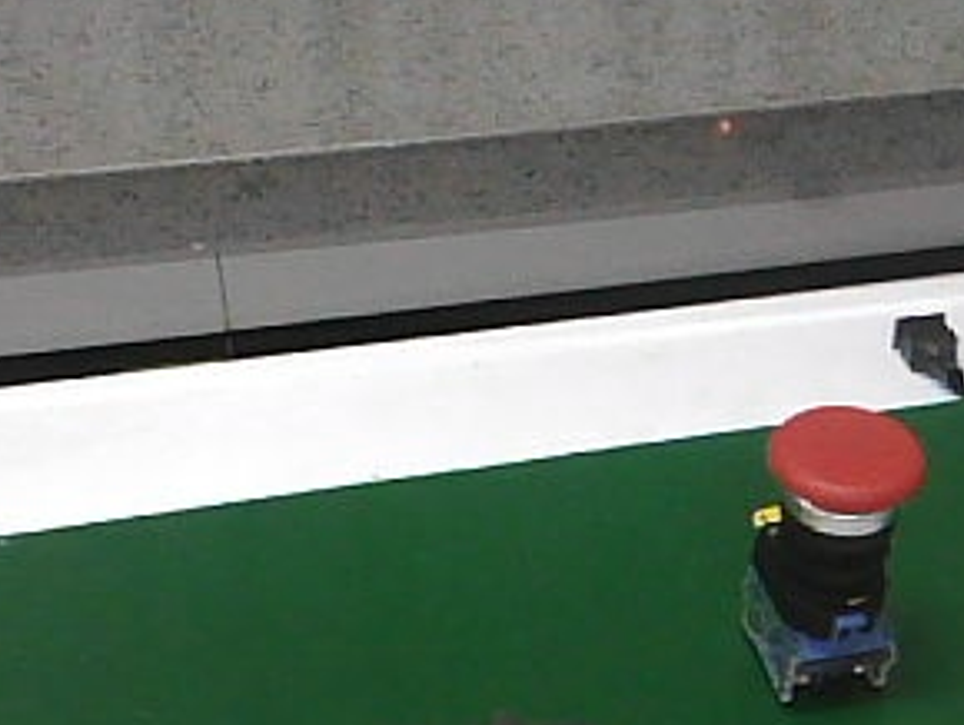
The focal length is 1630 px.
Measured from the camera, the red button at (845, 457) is 40.2 cm away.
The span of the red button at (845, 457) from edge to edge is 3.8 cm.
